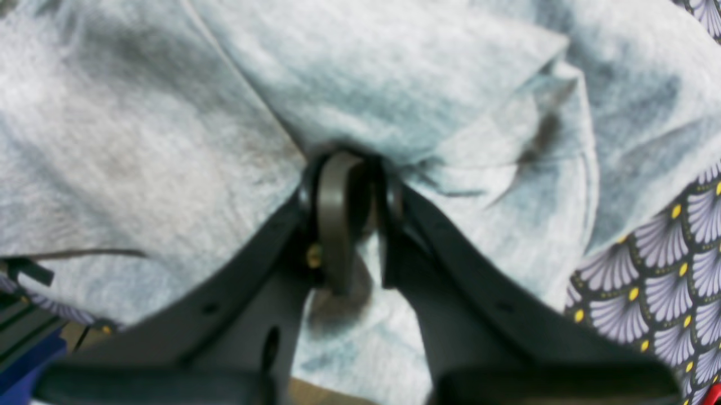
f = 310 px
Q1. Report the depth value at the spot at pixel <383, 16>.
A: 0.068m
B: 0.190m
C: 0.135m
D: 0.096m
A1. D

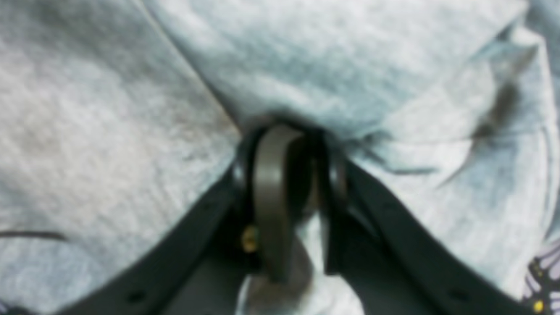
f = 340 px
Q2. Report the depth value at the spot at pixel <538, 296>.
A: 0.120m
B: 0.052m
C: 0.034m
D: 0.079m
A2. A

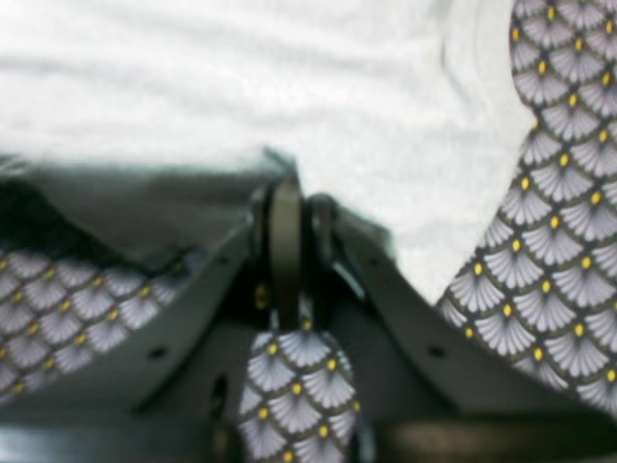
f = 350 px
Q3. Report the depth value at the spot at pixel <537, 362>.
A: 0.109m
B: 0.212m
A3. B

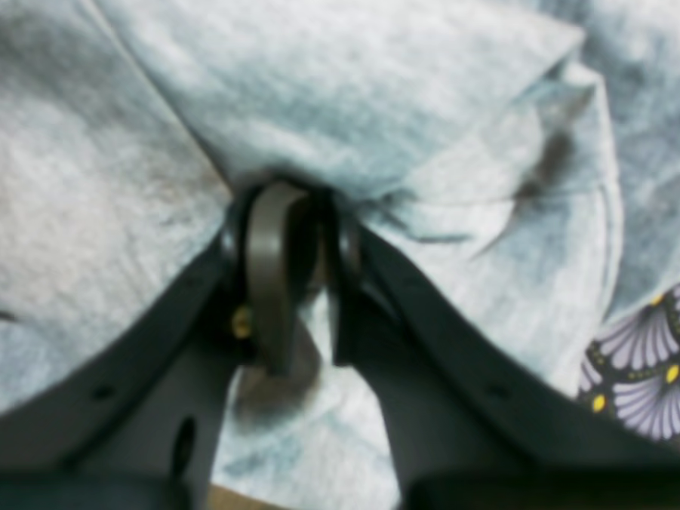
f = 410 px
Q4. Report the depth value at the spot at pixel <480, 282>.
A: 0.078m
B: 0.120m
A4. B

